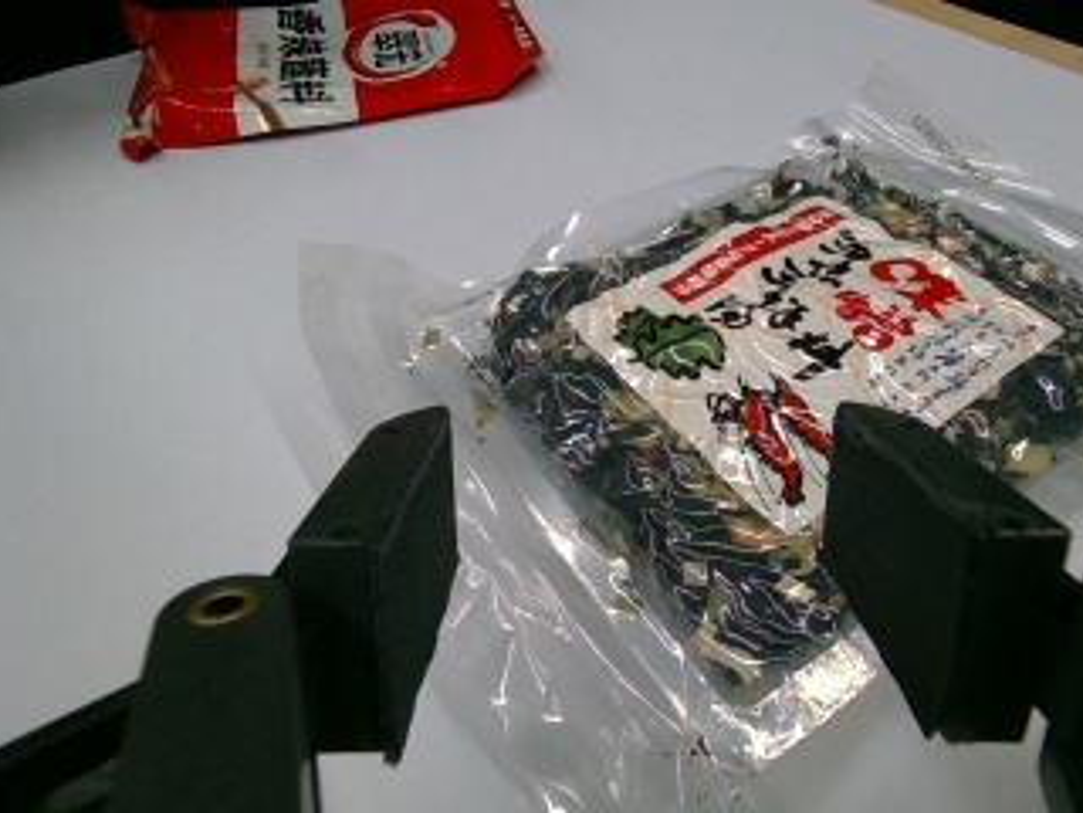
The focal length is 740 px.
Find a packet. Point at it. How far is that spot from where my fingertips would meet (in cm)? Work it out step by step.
Where the fingertips would meet: at (639, 449), depth ≈ 11.2 cm
Packet: at (255, 72), depth ≈ 38.8 cm
Forward = object depth − fingertip depth = 38.8 − 11.2 = 27.6 cm
Right of the fingertips ≈ -18.1 cm
Down from the fingertips ≈ -18.3 cm
Distance = √(forward² + right² + down²) = √(27.6² + (-18.1)² + (-18.3)²) = 37.7 cm
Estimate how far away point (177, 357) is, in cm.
26.1
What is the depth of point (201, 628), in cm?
6.3
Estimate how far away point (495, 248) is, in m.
0.290
